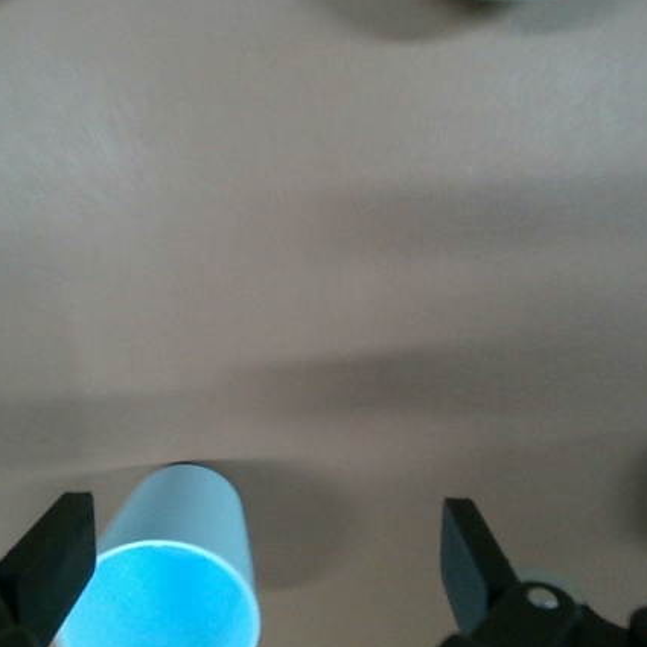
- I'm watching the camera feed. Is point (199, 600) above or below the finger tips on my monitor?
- below
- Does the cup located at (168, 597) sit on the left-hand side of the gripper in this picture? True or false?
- true
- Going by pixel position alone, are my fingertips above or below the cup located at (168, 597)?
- above
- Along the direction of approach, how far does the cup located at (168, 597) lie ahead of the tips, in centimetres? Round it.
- approx. 11 centimetres
